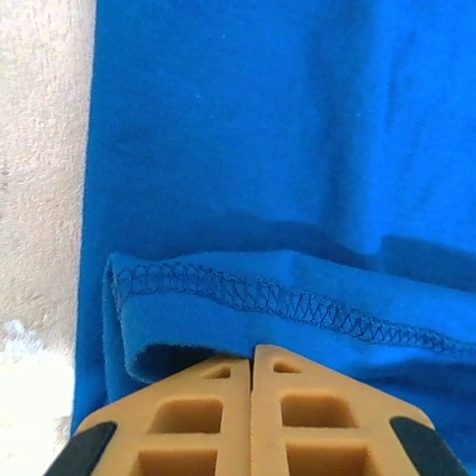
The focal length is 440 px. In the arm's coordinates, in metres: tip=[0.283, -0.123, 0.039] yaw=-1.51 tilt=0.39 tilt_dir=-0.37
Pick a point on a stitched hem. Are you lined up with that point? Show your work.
Stitched hem: at (262, 301)
Spot straight below the gripper: (234, 326)
Gap right in the picture ≈ 0.004 m
Gap up in the picture ≈ 0.014 m
Picture right, in the arm's axes = (cos(yaw), sin(yaw)) = (cos(-1.51), sin(-1.51)) = (0.061, -0.998)
Picture up, in the arm's axes = (-sin(yaw), cos(yaw)) = (0.998, 0.061)
Move = gap right · picture right + gap up · picture up = 0.004 · (0.061, -0.998) + 0.014 · (0.998, 0.061) = (0.014, -0.003) m
New position = tip + move = (0.283, -0.123) + (0.014, -0.003) = (0.297, -0.126) m
Distance to move = √(0.014² + (-0.003)²) = 0.014 m
Lined up (within 0.02 m)? 0.014 < 0.02, so yes
